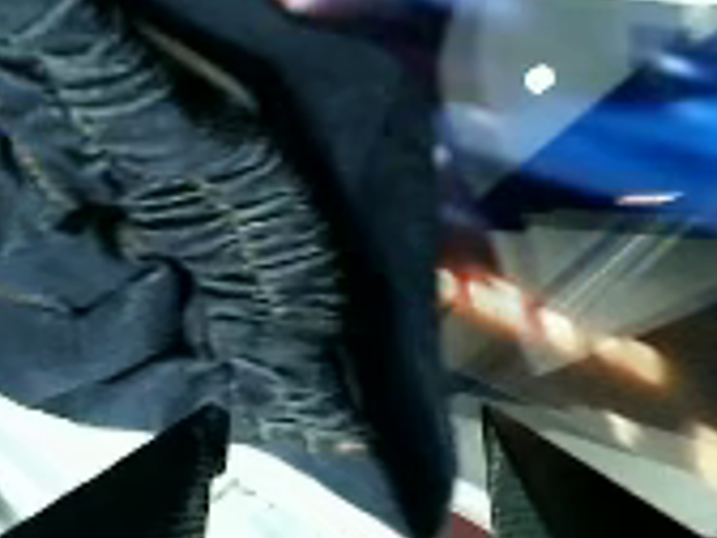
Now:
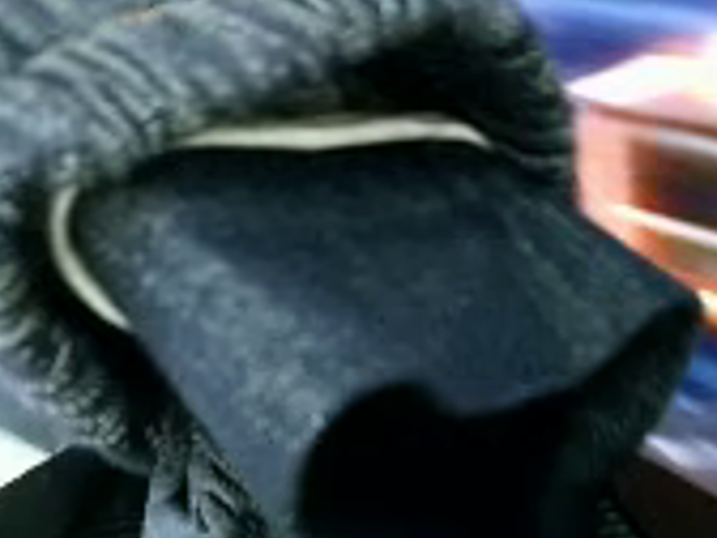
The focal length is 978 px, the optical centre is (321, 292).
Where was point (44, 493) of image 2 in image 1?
on the gripper
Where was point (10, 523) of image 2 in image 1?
on the gripper
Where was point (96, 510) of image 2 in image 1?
on the gripper
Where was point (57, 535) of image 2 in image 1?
on the gripper
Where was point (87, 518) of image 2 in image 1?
on the gripper
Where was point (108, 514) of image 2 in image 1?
on the gripper
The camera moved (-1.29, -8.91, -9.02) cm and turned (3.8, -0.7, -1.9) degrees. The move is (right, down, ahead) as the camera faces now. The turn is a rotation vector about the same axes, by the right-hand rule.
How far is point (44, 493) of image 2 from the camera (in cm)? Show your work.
Match in image 1: it moves with the camera, so can't triangulate
Depth by eye ≈ 13.2 cm
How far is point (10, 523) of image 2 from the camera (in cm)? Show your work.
Match in image 1: it moves with the camera, so can't triangulate
Depth by eye ≈ 12.3 cm
